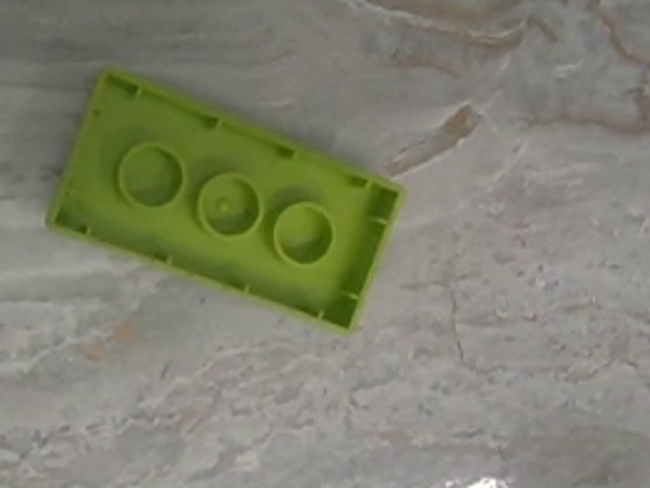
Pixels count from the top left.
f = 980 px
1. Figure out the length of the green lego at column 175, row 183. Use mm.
63 mm
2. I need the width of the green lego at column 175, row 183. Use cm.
3.1 cm
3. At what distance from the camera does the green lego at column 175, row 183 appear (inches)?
7.4 in
